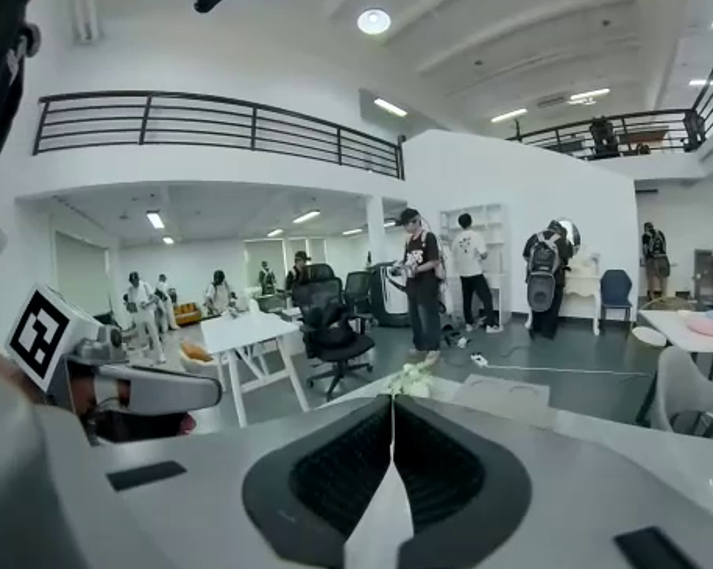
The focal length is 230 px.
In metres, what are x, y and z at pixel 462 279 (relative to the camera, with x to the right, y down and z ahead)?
(1.562, -0.066, 3.250)

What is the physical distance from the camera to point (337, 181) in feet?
12.180

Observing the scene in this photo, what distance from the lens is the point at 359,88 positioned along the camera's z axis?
412.3 cm

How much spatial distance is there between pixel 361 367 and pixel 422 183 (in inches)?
146.43

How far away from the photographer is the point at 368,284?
11.490 ft

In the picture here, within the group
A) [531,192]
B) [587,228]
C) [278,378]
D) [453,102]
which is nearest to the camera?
[278,378]

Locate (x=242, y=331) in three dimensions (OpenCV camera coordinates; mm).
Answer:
(-828, 336, 1646)

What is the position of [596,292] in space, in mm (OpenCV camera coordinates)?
(3080, 119, 2125)

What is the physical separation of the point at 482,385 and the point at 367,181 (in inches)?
161.56

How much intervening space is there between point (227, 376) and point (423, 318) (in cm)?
237.7

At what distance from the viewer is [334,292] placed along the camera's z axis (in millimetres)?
2239

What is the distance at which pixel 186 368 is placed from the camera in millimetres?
2901

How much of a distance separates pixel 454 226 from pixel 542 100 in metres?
6.075

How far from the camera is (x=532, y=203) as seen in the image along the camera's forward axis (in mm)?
2825

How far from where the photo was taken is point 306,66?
342.8 centimetres

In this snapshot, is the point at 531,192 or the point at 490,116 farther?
the point at 490,116

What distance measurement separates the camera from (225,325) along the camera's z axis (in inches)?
75.18

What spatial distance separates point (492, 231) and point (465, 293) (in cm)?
114.3

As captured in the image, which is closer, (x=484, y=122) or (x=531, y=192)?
(x=531, y=192)

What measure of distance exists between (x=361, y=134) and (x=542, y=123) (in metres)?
6.333

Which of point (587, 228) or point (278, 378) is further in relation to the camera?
point (587, 228)

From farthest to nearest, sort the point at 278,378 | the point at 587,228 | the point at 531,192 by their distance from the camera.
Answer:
the point at 531,192 > the point at 587,228 > the point at 278,378

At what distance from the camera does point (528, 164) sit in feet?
9.126
